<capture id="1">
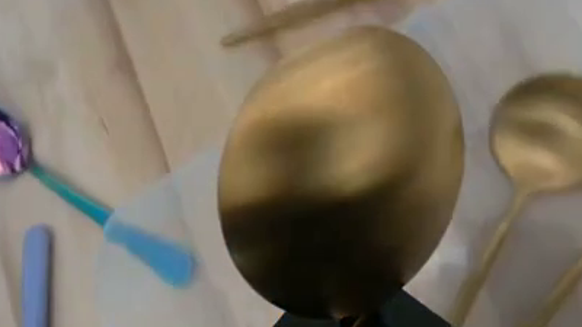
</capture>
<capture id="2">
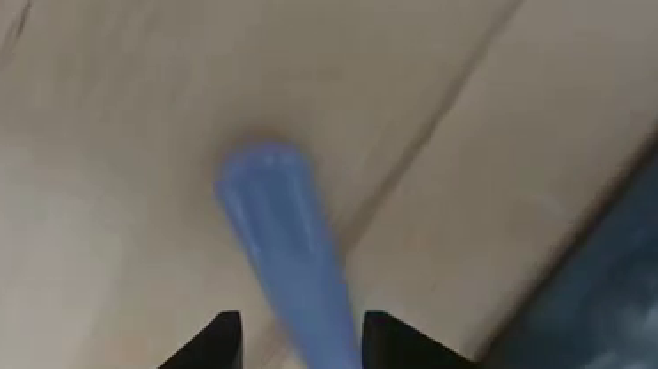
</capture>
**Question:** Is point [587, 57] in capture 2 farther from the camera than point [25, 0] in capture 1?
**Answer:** No.

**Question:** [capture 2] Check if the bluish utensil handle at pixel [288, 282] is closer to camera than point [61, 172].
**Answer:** No.

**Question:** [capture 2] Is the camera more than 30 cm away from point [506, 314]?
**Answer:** No.

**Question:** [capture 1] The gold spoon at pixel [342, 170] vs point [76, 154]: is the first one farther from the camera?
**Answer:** No.

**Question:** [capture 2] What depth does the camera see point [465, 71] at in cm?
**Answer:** 12

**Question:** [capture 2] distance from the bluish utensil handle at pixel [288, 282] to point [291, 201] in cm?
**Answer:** 2

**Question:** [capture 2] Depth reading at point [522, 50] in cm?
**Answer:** 12

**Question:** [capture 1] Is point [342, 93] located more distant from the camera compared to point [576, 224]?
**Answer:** No.

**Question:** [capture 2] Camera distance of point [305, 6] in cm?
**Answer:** 10

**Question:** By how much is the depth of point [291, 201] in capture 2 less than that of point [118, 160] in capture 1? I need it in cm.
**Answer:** 15

